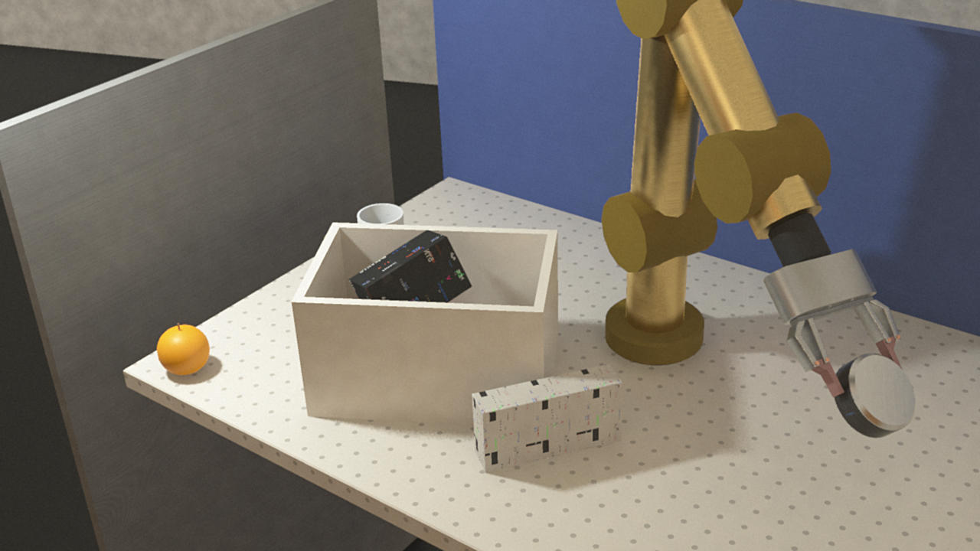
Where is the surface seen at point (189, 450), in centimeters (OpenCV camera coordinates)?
(-49.9, 29.1, 195.2)

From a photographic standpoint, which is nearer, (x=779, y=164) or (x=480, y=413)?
(x=779, y=164)

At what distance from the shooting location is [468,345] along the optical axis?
1393 mm

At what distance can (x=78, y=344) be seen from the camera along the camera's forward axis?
1704 millimetres

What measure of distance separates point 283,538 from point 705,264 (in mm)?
992

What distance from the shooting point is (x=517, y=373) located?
4.606ft

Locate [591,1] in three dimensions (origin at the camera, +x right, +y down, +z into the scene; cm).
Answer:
(14.9, -40.3, 172.5)

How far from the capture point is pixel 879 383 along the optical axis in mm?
1218

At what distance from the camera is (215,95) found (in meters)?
1.780

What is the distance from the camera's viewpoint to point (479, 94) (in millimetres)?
1936

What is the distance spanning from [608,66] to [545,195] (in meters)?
0.274

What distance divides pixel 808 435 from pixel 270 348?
720 millimetres

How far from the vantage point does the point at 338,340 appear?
55.68 inches

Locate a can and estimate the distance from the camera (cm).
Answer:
(875, 396), 120.9 cm

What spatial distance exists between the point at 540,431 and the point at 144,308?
2.393ft

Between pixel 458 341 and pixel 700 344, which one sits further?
pixel 700 344

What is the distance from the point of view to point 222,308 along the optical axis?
1.921 m
